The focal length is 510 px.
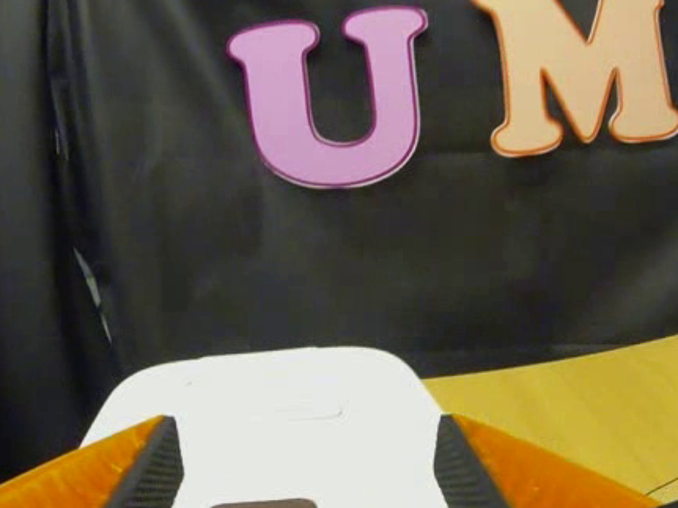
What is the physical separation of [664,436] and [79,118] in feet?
2.997

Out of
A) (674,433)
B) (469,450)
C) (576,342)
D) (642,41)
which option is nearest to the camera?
(469,450)

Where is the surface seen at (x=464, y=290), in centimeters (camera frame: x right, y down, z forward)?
(19.4, 6.6, 75.9)

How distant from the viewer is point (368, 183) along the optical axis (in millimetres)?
730

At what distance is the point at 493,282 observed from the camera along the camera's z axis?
752mm

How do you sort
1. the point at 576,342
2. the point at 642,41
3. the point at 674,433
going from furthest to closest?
the point at 576,342 > the point at 642,41 > the point at 674,433

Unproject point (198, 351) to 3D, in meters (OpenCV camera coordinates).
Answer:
(-0.230, 0.188, 0.800)

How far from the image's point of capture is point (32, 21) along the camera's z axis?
0.587m

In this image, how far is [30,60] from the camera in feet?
1.959

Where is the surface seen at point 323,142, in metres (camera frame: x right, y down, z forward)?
(-0.023, -0.186, 0.724)

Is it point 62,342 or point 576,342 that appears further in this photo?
point 576,342

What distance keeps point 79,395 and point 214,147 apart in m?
0.499

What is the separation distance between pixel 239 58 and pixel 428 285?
490mm

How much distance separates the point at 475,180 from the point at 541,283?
0.216 metres

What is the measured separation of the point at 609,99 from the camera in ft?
2.125

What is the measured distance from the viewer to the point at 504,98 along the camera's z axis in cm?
66.1

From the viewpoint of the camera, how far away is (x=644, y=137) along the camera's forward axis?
660mm

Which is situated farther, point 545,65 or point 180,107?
point 180,107

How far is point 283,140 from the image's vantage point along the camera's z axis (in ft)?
2.393

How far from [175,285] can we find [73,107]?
14.15 inches

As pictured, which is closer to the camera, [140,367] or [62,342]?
[62,342]

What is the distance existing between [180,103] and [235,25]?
0.164 metres

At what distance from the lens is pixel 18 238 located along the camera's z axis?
0.604 m
